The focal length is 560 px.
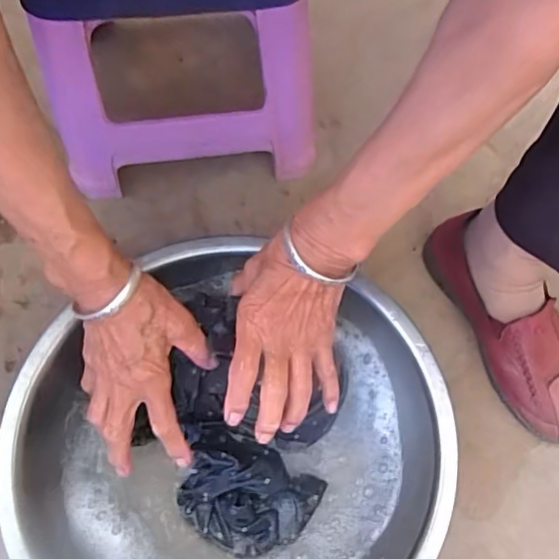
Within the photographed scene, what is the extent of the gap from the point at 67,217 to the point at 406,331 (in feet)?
0.912

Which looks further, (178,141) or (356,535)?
(178,141)

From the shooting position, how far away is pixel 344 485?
493 mm

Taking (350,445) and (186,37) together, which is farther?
(186,37)

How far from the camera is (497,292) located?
51.2 centimetres

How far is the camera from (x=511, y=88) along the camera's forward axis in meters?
0.292

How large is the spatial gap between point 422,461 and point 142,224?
388 mm

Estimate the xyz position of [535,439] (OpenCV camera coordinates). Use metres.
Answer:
(0.257, 0.161, 0.541)

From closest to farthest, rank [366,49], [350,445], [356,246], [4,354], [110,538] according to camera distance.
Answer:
[356,246], [110,538], [350,445], [4,354], [366,49]

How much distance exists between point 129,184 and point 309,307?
32.9 cm

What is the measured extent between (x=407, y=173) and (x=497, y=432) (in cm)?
33.1

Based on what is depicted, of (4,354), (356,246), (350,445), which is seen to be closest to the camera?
(356,246)

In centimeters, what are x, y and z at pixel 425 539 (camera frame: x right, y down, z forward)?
(10.8, 19.2, 39.6)

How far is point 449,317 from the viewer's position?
1.971 feet

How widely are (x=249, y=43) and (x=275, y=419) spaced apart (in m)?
0.528

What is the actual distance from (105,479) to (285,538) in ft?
0.544

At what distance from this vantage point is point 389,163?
1.125 ft

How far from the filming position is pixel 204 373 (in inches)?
19.08

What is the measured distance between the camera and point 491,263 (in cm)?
50.9

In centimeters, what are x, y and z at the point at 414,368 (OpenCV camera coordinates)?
(11.8, 7.8, 48.0)

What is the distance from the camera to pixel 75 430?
0.500 metres

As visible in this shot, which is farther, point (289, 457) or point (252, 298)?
point (289, 457)

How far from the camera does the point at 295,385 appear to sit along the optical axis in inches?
16.20
